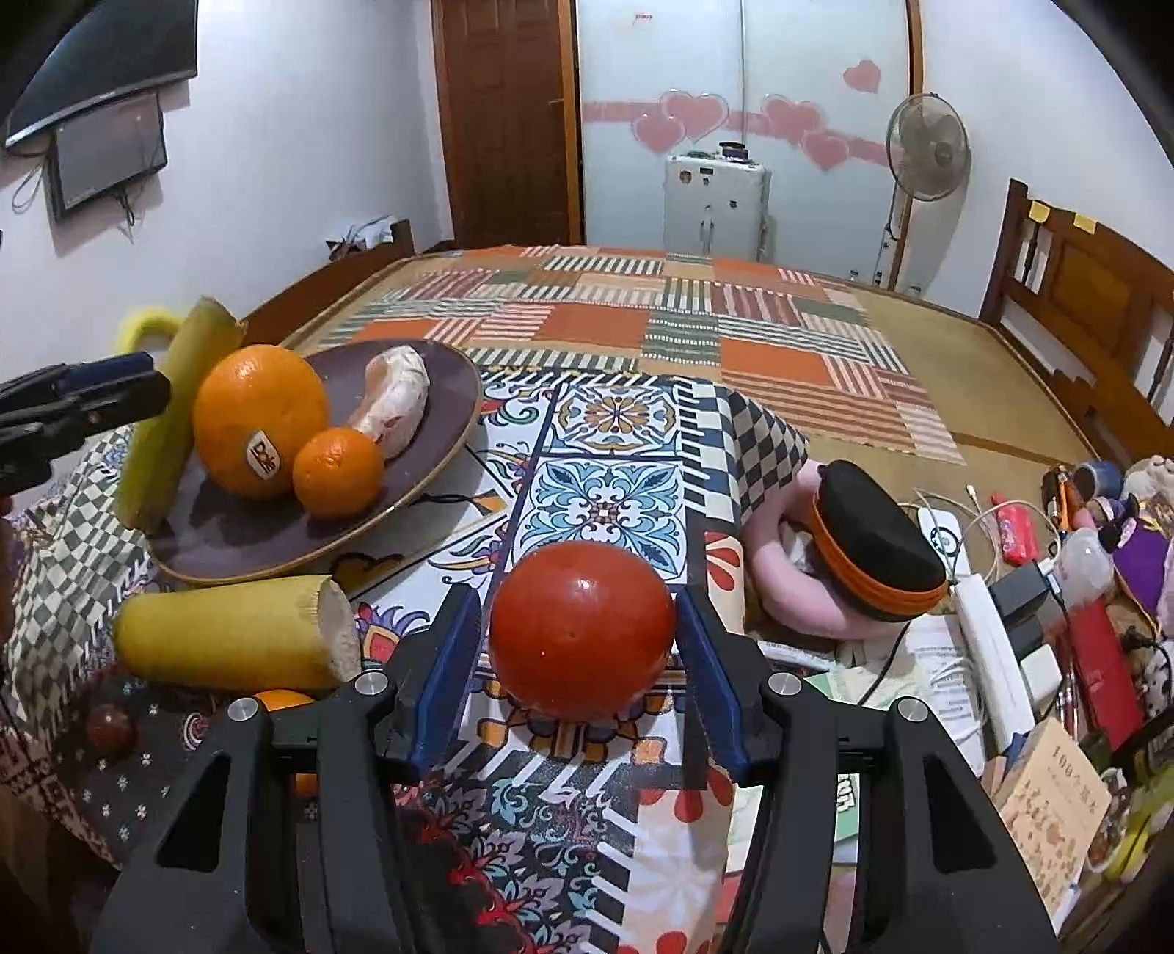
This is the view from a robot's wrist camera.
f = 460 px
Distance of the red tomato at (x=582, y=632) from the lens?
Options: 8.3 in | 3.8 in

3.8 in

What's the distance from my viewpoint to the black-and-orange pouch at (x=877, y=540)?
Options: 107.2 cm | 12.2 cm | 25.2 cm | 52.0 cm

25.2 cm

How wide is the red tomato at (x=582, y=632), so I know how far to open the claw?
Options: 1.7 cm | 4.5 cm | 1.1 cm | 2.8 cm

4.5 cm

